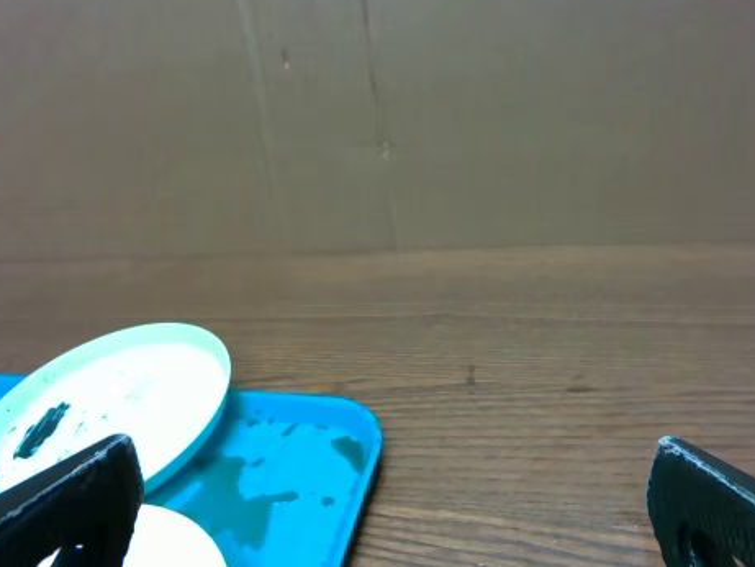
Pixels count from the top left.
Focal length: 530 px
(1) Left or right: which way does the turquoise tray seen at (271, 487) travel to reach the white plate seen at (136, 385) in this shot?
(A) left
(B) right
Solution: (A) left
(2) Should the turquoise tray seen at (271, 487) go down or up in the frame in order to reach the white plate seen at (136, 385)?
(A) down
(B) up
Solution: (B) up
